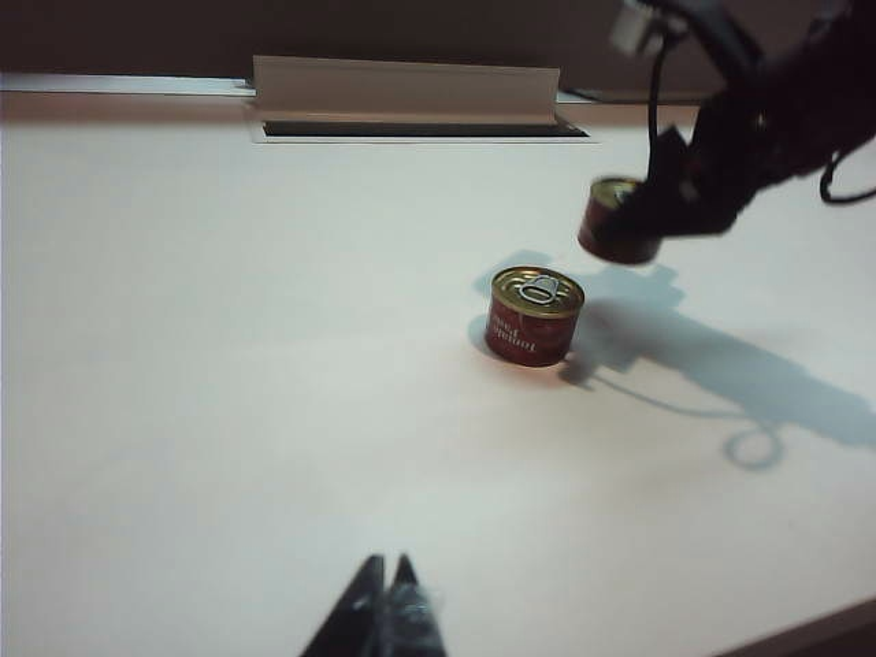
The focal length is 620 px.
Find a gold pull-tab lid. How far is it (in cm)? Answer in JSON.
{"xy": [537, 315], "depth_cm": 34.4}
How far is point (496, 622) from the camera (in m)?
0.233
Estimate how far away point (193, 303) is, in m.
0.379
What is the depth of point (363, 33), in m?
0.722
